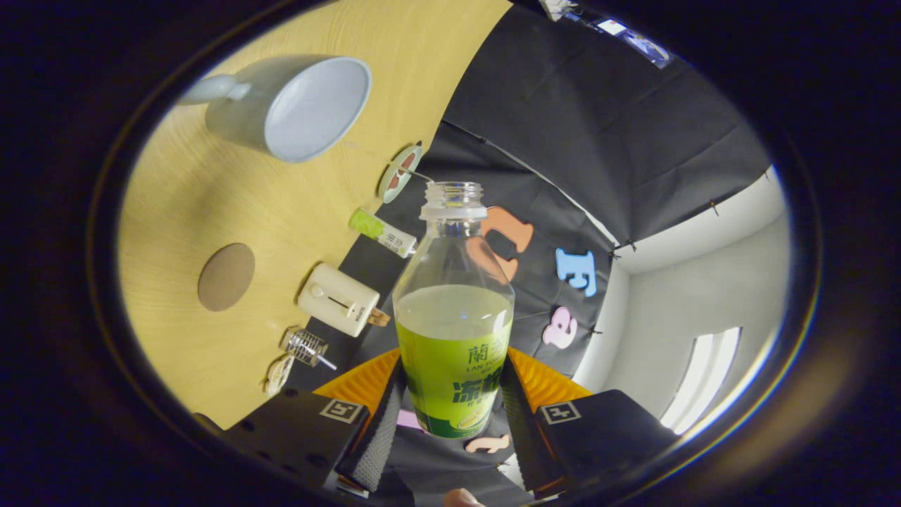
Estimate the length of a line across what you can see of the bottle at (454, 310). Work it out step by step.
Physical span ≈ 5.7 cm
Opposite edges: (395, 310), (512, 310)
Span in pixels = 512 − 395 = 117 px
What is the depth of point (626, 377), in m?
1.192
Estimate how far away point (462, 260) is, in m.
0.103
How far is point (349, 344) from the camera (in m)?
0.671
